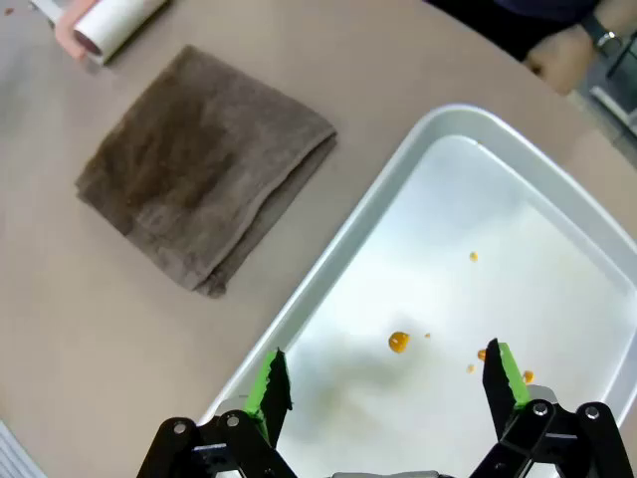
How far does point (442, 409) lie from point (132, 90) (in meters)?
0.363

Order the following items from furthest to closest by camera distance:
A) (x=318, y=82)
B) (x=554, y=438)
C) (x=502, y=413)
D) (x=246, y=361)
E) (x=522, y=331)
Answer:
(x=318, y=82), (x=522, y=331), (x=246, y=361), (x=502, y=413), (x=554, y=438)

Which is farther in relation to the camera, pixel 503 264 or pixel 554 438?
pixel 503 264

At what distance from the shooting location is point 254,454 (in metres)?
0.077

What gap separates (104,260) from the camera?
0.830ft

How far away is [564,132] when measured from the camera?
0.865 feet

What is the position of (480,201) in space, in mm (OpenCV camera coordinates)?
(126, -36, 253)

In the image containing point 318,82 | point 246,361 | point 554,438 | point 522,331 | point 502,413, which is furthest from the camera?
point 318,82

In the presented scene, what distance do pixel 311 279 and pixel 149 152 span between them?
157 millimetres

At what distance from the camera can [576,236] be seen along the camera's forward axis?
24.7cm

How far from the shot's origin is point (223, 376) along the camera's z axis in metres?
0.237

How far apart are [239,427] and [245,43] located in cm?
30.2

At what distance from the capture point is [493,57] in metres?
0.276

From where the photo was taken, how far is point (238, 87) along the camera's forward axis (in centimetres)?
26.0

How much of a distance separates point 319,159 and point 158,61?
18.2 cm

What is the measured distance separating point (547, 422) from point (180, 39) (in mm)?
370

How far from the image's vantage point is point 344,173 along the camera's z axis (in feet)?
0.849

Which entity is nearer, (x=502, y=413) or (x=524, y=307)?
(x=502, y=413)

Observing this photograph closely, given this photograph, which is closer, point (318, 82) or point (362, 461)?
point (362, 461)

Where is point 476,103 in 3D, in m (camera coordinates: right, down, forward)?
(0.137, -0.123, 0.268)

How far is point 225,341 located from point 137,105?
0.204m

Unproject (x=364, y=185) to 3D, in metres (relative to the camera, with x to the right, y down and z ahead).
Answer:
(0.037, -0.046, 0.257)

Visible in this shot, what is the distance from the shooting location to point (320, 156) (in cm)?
26.1
